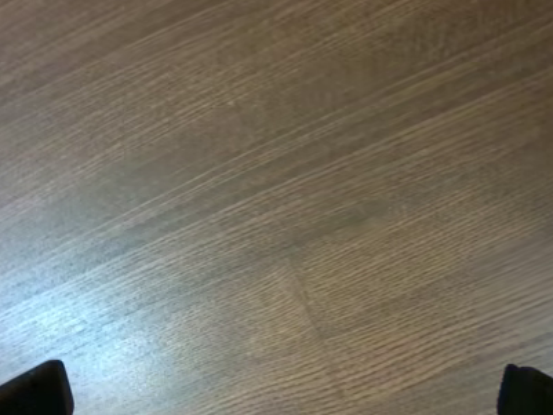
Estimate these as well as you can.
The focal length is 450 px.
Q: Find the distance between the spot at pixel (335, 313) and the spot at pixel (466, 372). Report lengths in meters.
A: Approximately 0.09 meters
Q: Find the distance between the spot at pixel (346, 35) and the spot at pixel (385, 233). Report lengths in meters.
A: Approximately 0.13 meters
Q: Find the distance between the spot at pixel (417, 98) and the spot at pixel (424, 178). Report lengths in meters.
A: Approximately 0.05 meters
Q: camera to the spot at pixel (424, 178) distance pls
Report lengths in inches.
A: Approximately 11 inches
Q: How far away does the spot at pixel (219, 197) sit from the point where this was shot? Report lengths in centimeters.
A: Approximately 29 centimeters
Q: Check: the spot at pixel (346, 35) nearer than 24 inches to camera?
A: Yes
